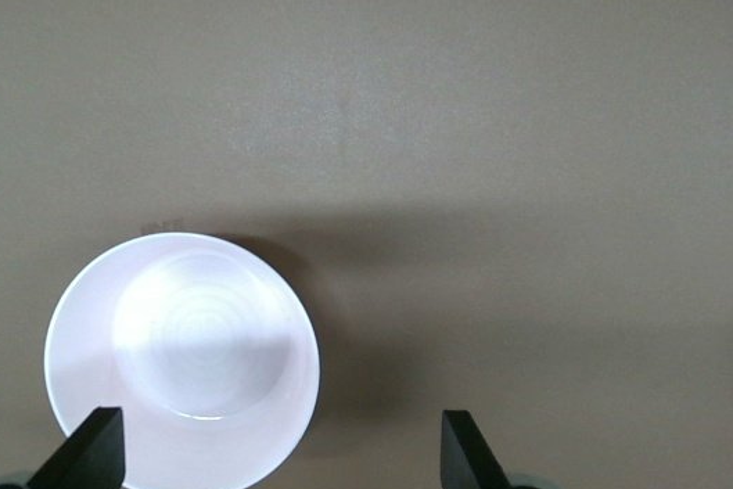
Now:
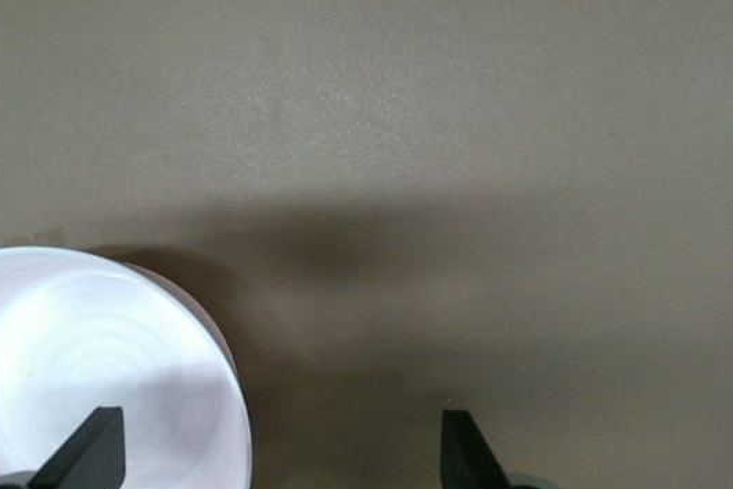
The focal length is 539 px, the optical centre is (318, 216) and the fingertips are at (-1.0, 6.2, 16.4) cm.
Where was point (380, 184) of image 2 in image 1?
[413, 203]
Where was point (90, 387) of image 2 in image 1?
[196, 334]
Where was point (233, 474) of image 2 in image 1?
[295, 402]
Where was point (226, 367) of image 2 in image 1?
[295, 327]
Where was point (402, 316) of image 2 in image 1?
[424, 298]
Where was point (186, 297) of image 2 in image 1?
[272, 273]
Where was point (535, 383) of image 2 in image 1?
[526, 356]
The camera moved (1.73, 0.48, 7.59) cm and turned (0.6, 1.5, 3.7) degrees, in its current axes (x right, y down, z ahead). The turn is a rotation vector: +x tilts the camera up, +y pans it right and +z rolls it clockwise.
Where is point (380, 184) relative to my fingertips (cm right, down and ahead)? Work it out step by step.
In image 1: (413, 203)
Lens distortion: small
With the camera's turn undone = (413, 203) rotated by (-0.6, -1.5, -3.7) degrees = (398, 203)
Disparity in y = 203 - 184 = 19 px
Pixels from centre = 203 - 216 = -13 px
Depth = (focal length * move down - pixels from centre * move ahead) / disparity = (539 * 0.48 - (-13) * 7.59) / 19 = (258.72 - (-98.67)) / 19 = 357.39 / 19 = 18.8 cm
Right of the camera = (x - centre x) * depth / focal length = (380 - 318) * 18.8 / 539 = 2.2 cm
Down from the camera = (y - centre y) * depth / focal length = (184 - 216) * 18.8 / 539 = -1.1 cm
Offset = (right, down, depth) - fingertips = (2.2, -1.1, 18.8) - (-1.0, 6.2, 16.4) = (3.2, -7.3, 2.4) cm
Between the fingers? no
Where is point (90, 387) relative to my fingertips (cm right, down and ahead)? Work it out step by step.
In image 1: (196, 334)
Lens distortion: small
With the camera's turn undone = (196, 334) rotated by (-0.6, -1.5, -3.7) degrees = (189, 349)
Disparity in x = 189 - 90 = 99 px
Pixels from centre = 189 - 318 = -129 px
Depth = (focal length * move right - pixels from centre * move ahead) / disparity = (539 * 1.73 - (-129) * 7.59) / 99 = (932.47 - (-979.11)) / 99 = 1911.58 / 99 = 19.3 cm
Right of the camera = (x - centre x) * depth / focal length = (90 - 318) * 19.3 / 539 = -8.2 cm
Down from the camera = (y - centre y) * depth / focal length = (387 - 216) * 19.3 / 539 = 6.1 cm
Offset = (right, down, depth) - fingertips = (-8.2, 6.1, 19.3) - (-1.0, 6.2, 16.4) = (-7.2, -0.1, 2.9) cm
Between the fingers? no
